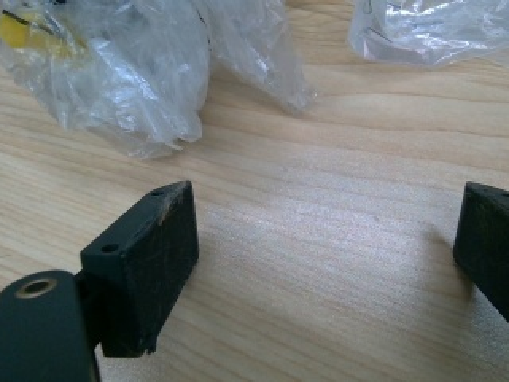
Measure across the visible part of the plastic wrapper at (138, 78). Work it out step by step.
True span ≈ 8.2 cm
Opposite edges: (15, 78), (303, 78)
Span in pixels = 303 - 15 = 288 px
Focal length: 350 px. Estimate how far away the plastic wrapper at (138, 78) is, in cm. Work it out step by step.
Depth = focal length · true span / span in pixels = 350 · 8.2 / 288 = 10.0 cm
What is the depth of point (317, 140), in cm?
12.2
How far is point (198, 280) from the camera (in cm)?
9.9
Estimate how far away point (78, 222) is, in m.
0.107
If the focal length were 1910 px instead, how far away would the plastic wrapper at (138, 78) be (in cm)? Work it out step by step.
Depth = focal length · true span / span in pixels = 1910 · 8.2 / 288 = 54.4 cm
